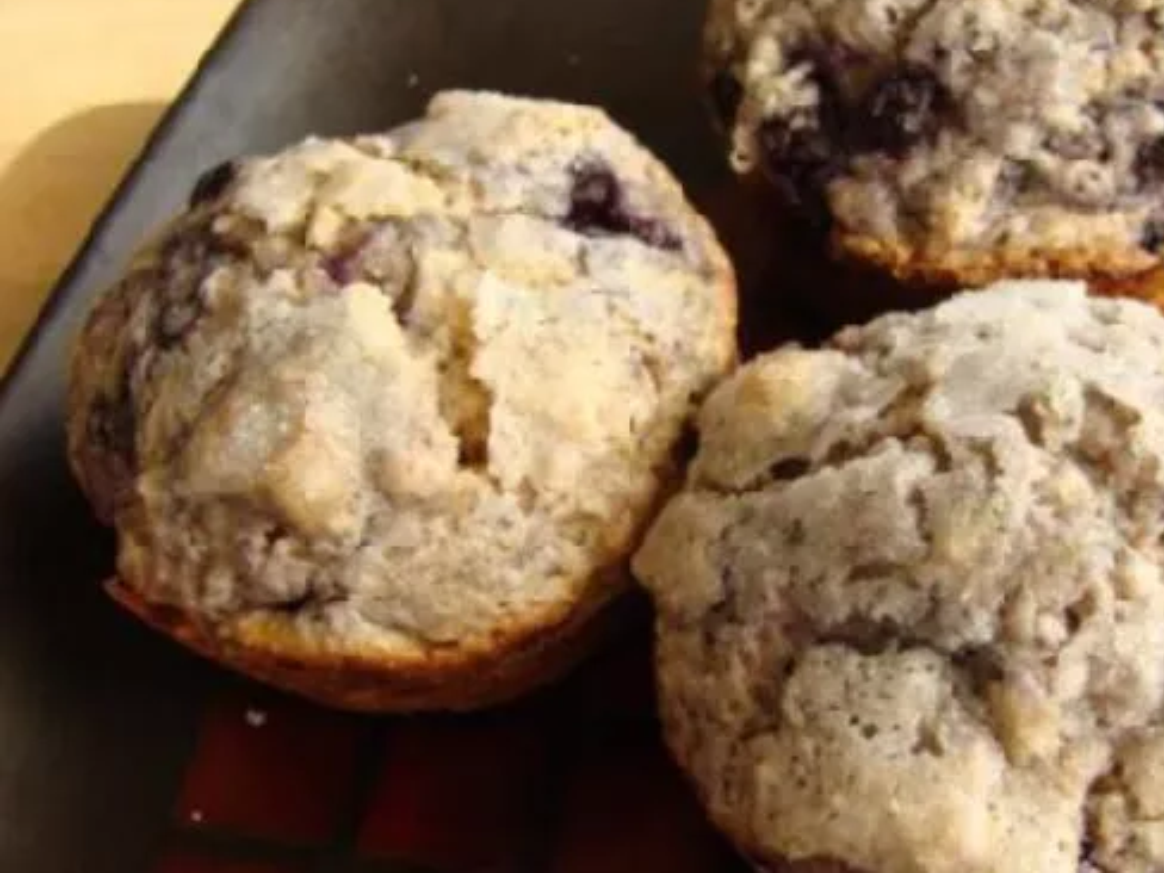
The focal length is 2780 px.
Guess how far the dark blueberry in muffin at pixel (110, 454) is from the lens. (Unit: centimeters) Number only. 29.6
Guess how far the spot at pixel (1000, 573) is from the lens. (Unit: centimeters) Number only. 26.4
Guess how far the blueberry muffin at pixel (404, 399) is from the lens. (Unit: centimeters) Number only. 28.4
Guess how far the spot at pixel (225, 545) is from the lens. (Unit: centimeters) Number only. 28.5
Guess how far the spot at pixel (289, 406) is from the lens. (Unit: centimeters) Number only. 28.1
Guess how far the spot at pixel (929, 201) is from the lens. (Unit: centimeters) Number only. 30.9
